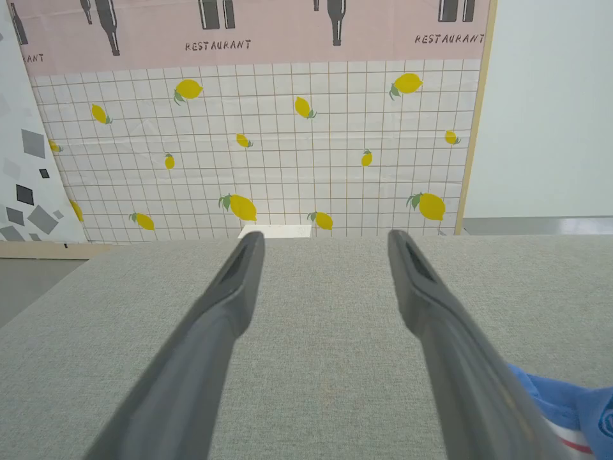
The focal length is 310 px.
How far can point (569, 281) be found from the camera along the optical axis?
35.5 cm

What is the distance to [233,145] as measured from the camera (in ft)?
3.114

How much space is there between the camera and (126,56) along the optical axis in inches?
33.30

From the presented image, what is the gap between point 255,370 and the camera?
10.62 inches

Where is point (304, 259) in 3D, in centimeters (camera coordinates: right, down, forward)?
(-0.4, 3.9, 43.1)

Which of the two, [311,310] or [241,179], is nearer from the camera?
[311,310]

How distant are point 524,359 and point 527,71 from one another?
3.426ft

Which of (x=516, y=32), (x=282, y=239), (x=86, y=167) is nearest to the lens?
(x=282, y=239)

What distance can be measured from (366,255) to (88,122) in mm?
977

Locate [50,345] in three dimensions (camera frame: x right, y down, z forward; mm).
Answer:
(-259, 117, 314)

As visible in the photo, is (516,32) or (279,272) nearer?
(279,272)

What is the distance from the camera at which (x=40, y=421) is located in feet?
0.790

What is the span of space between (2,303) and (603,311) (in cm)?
146.3

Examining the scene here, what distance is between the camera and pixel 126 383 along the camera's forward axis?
0.871 ft

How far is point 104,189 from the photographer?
1049mm

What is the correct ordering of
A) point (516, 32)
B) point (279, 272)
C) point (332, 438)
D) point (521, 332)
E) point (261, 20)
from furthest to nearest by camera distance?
point (516, 32) > point (261, 20) > point (279, 272) > point (521, 332) > point (332, 438)

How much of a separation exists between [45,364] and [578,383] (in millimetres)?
462

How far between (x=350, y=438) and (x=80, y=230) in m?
1.265

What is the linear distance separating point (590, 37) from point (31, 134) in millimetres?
1764

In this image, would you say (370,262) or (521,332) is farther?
(370,262)

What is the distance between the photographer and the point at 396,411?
9.04 inches

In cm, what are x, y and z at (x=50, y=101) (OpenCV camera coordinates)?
(-77.5, -38.7, 91.7)

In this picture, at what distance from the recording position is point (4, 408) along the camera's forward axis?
252 mm
